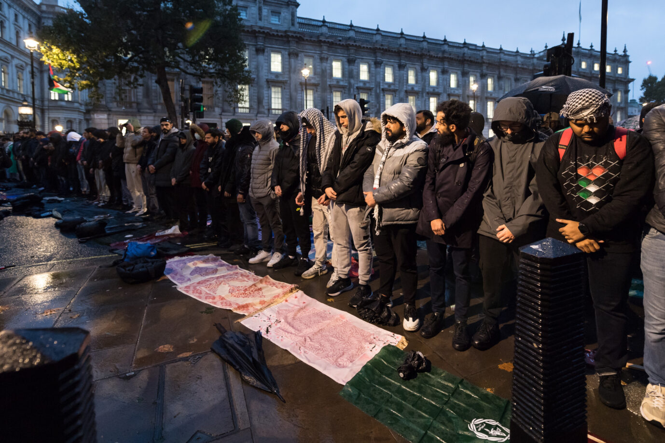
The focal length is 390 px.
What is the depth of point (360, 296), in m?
4.27
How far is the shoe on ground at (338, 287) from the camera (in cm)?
458.2
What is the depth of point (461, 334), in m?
3.28
